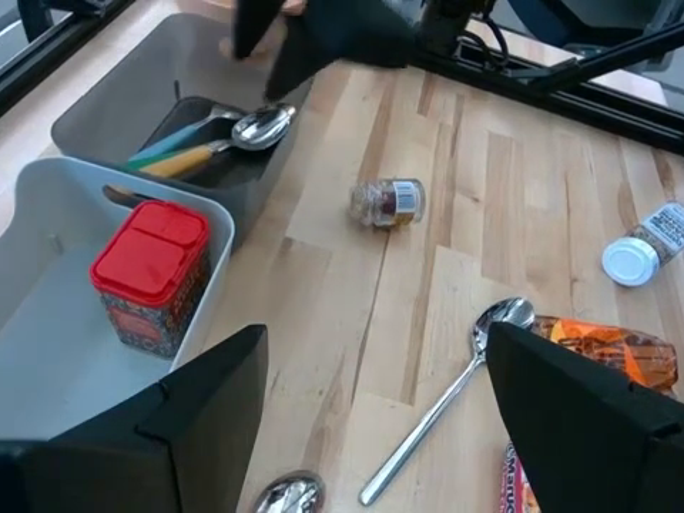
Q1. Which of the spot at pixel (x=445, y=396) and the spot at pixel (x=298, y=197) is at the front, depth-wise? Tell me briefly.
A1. Pretty sure it's the spot at pixel (x=445, y=396).

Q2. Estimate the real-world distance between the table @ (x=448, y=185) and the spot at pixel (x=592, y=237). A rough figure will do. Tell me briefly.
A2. I get 6 inches.

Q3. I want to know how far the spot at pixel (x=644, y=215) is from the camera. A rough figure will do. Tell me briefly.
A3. 20 inches, roughly.

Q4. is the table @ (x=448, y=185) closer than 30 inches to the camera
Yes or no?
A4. Yes

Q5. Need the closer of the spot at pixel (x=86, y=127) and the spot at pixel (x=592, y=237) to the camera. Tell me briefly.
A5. It looks like the spot at pixel (x=86, y=127) is nearer.

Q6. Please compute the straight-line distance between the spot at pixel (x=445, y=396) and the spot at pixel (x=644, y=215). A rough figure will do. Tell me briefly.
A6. Looks like 14 inches.

